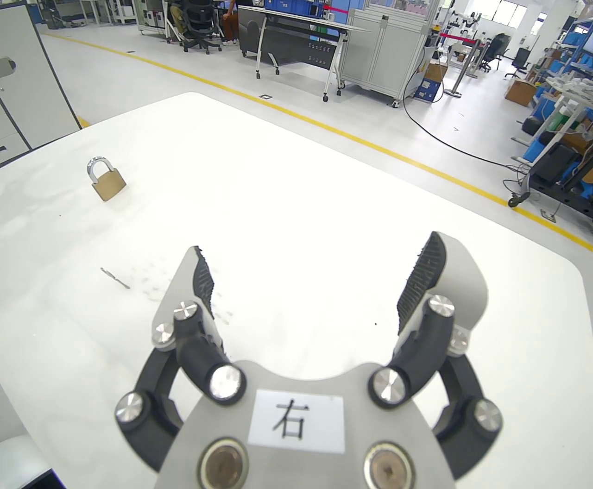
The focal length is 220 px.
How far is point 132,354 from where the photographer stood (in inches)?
8.18

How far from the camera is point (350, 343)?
0.774ft

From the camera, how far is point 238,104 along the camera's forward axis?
2303 mm

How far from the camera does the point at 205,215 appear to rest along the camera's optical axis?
0.33 m

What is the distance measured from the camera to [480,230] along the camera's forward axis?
36.9cm

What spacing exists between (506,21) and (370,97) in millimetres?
5040

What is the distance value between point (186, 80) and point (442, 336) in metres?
3.35

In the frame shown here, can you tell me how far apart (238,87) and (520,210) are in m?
3.07

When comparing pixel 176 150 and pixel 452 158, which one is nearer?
pixel 176 150

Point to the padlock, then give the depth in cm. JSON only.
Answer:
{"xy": [107, 179], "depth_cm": 33.0}

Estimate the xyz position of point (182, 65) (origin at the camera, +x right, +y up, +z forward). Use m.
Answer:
(-1.639, 2.265, 2.927)

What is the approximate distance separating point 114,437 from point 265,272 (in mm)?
208

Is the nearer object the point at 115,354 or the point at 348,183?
the point at 115,354

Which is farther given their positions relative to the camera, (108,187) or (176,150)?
(176,150)

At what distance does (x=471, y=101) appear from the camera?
3506 mm

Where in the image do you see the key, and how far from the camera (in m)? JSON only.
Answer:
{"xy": [115, 277], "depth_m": 0.256}

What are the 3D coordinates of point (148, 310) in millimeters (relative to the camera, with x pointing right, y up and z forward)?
(-170, -90, 235)

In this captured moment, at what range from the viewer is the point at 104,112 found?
186.1 cm

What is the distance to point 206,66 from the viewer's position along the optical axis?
297.0 centimetres
